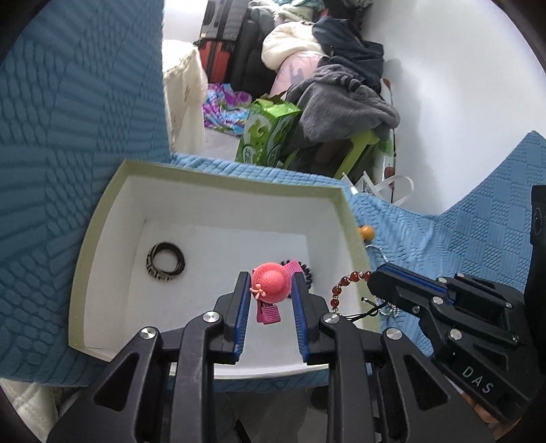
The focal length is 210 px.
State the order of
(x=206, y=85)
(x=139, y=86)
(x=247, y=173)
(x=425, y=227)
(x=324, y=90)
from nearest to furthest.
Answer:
1. (x=139, y=86)
2. (x=247, y=173)
3. (x=425, y=227)
4. (x=206, y=85)
5. (x=324, y=90)

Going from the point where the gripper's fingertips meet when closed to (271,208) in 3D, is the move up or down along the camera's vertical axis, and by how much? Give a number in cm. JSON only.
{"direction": "up", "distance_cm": 5.3}

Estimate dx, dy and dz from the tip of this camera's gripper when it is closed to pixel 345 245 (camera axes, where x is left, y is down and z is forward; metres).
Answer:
(-0.080, -0.013, 0.081)

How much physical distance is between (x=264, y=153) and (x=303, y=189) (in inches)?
23.76

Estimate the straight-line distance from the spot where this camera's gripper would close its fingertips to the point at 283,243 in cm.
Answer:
16.1

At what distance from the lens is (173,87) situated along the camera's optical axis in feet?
1.122

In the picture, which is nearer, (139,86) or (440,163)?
(139,86)

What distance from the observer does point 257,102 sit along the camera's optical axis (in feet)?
2.087

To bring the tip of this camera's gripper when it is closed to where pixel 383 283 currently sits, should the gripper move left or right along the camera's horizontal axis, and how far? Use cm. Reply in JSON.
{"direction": "right", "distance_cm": 6.9}

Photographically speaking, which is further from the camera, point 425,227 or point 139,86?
point 425,227

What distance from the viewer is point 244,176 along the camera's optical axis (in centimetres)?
34.8

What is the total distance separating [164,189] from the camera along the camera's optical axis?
20.1cm

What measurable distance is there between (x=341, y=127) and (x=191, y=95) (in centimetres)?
47.7

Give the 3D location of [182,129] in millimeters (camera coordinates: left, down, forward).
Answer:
(270, -293, 555)

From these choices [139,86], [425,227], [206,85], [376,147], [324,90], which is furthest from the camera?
[376,147]

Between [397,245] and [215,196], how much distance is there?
13.97 inches

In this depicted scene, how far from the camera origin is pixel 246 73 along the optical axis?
42.37 inches

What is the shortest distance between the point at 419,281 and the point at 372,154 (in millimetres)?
857

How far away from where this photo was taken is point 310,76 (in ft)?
2.211

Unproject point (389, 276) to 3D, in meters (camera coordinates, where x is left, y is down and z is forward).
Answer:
(-0.071, 0.031, 0.108)

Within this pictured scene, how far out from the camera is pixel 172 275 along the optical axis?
220 millimetres

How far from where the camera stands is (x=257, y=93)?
119.7cm

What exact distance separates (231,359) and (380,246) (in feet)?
1.162

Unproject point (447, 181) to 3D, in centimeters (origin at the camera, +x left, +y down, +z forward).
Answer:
(-62.1, -15.2, 52.6)

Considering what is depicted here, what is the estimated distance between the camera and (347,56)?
624mm

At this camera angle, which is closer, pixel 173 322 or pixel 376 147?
pixel 173 322

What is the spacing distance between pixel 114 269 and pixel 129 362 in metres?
0.149
